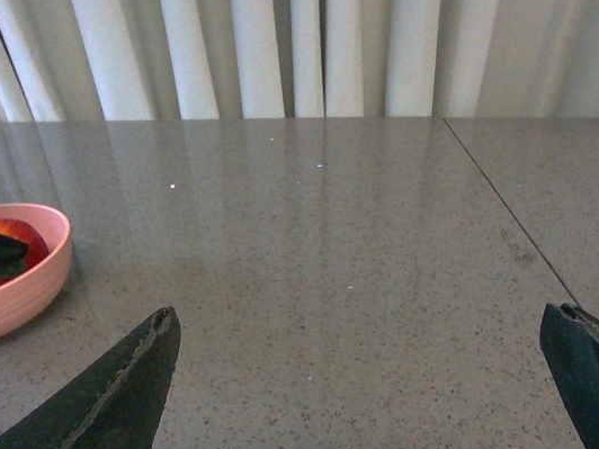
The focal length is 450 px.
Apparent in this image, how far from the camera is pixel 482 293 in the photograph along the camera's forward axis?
345 millimetres

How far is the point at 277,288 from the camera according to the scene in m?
0.360

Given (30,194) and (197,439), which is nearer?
(197,439)

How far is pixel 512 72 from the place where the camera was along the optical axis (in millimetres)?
682

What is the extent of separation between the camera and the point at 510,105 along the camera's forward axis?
0.709 meters

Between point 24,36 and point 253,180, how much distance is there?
43.1cm

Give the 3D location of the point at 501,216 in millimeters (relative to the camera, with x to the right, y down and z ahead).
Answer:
(201, -8, 441)

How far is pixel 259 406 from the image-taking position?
26.8 centimetres

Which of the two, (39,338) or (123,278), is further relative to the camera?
(123,278)

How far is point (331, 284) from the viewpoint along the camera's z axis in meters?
0.361

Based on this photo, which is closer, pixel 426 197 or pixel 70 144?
pixel 426 197

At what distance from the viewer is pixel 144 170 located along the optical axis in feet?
1.860

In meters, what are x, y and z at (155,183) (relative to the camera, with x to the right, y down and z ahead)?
(-0.169, -0.048, 0.531)

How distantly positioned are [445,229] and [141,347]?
37.9 centimetres

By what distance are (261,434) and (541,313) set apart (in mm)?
216

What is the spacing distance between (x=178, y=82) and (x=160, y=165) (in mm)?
185

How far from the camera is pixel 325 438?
0.248m
